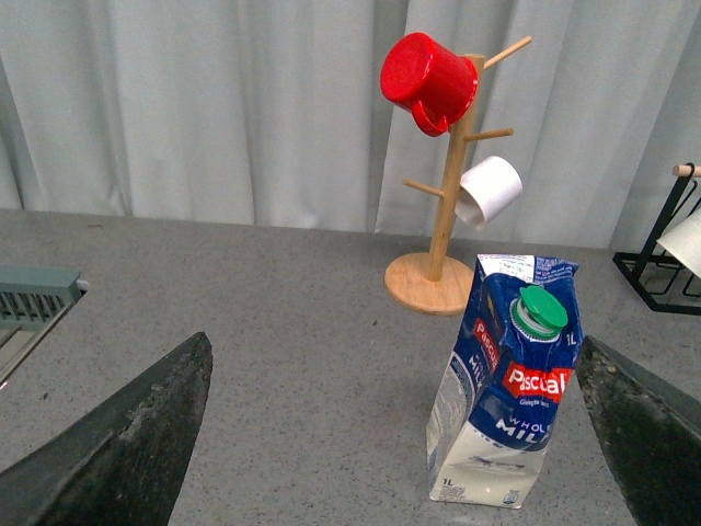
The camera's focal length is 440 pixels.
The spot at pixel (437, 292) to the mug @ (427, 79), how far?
0.276 m

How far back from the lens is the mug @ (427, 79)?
0.392 m

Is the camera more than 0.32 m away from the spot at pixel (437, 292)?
Yep

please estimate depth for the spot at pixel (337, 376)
0.462 m

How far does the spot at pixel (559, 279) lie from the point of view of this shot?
0.276 m

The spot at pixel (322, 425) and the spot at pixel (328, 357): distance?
0.088 m

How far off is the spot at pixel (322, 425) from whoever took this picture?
0.411 m

